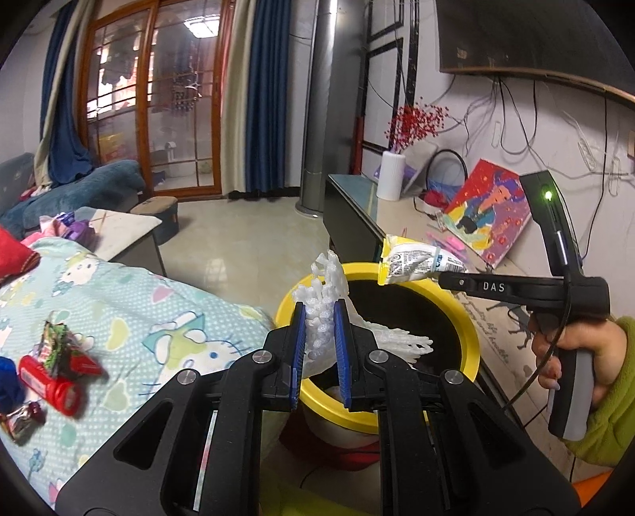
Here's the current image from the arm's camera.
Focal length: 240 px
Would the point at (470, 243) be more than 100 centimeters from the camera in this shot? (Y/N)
N
